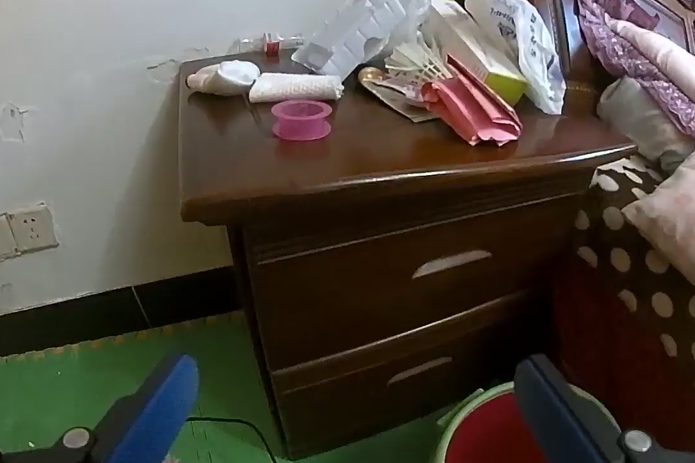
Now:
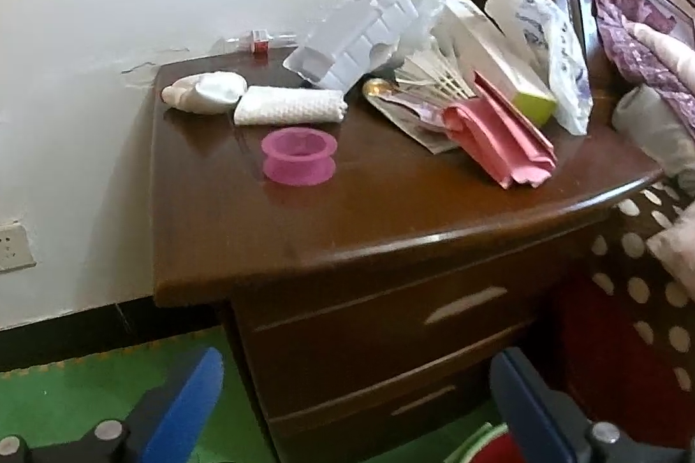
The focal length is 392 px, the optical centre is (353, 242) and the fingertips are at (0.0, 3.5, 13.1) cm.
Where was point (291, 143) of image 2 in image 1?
[295, 109]
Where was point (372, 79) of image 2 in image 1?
[366, 68]
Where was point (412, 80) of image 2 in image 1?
[399, 67]
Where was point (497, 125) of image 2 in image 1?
[466, 96]
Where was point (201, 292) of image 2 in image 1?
[218, 211]
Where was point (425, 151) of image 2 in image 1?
[408, 121]
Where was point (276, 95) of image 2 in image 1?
[284, 79]
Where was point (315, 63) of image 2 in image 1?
[317, 56]
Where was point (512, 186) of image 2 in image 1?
[480, 143]
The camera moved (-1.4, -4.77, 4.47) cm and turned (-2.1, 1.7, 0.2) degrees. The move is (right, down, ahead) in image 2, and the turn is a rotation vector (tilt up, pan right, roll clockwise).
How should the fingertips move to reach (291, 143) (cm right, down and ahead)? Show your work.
Same point in image 1: (295, 109)
Lens distortion: small
Without the rotation = (295, 109) rotated by (2.1, -1.7, -0.2) degrees = (282, 92)
Disparity in y = 92 − 143 = -51 px
Pixels from centre = 92 − 242 = -150 px
Depth = (focal length × move down − pixels from centre × move ahead) / disparity = (392 × (-4.77) − (-150) × 4.47) / (-51) = (-1869.84 − (-670.5)) / (-51) = -1199.34 / (-51) = 23.5 cm
Right of the camera ≈ -3.8 cm
Down from the camera ≈ -6.2 cm
Offset = (right, down, depth) − fingertips = (-3.8, -6.2, 23.5) − (0.0, 3.5, 13.1) = (-3.8, -9.7, 10.4) cm
Between the fingers? no
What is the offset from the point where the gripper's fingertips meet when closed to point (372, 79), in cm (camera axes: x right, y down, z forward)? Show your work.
Same point in image 1: (366, 68)
Lens distortion: too large to triangulate
Depth ≈ 31.0 cm
Right of the camera ≈ 1.6 cm
Down from the camera ≈ -13.8 cm
Offset = (right, down, depth) − fingertips = (1.6, -13.8, 31.0) − (0.0, 3.5, 13.1) = (1.6, -17.3, 17.9) cm
Between the fingers? no
